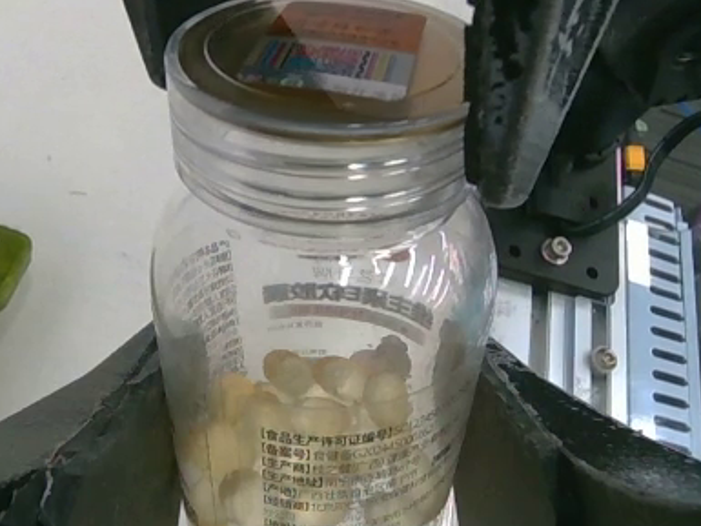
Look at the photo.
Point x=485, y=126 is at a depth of 7.3 centimetres.
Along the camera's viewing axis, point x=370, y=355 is 8.9 centimetres out.
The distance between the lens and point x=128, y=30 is 33.3 centimetres.
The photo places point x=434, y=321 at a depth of 9.1 centimetres.
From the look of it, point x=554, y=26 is 6.2 centimetres from the camera.
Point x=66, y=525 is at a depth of 7.4 centimetres.
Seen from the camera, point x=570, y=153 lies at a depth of 34.9 centimetres.
